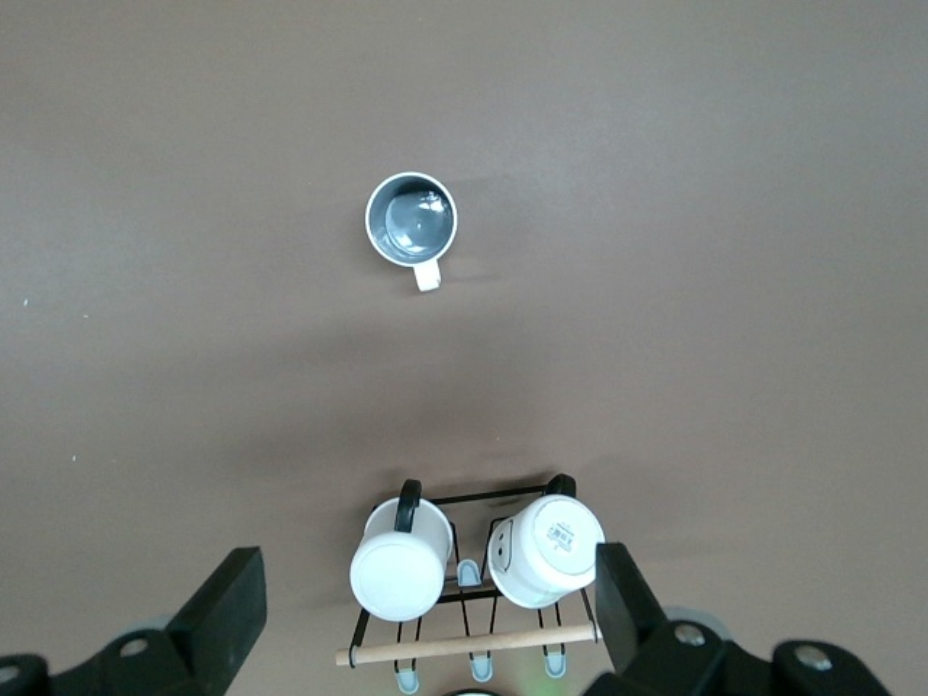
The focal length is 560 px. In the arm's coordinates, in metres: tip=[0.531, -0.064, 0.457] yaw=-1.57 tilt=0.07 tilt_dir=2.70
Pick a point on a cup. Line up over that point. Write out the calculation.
Cup: pixel (403, 551)
Where the gripper would land: (466, 329)
Offset right in the image ~ -0.056 m
Offset up in the image ~ -0.181 m
Image right, in the arm's axes = (cos(yaw), sin(yaw)) = (cos(-1.57), sin(-1.57)) = (0.001, -1.000)
Image up, in the arm's axes = (-sin(yaw), cos(yaw)) = (1.000, 0.001)
Move = offset right * image right + offset up * image up = -0.056 * (0.001, -1.000) + (-0.181) * (1.000, 0.001) = (-0.181, 0.056) m
New position = tip + move = (0.531, -0.064) + (-0.181, 0.056) = (0.350, -0.008) m
Length of the move = sqrt((-0.181)**2 + 0.056**2) = 0.189 m
Lined up already (within 0.02 m)? 0.189 >= 0.02, so no
